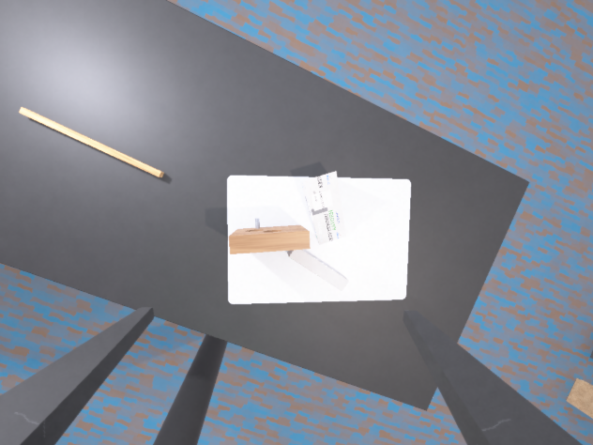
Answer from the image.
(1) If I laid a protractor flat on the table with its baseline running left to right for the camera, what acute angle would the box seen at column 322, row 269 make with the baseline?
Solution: approximately 34°
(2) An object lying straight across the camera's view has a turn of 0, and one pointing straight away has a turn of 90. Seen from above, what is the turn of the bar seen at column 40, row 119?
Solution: approximately 25°
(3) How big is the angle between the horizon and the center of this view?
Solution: approximately 83°
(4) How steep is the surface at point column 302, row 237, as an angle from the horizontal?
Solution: approximately 1°
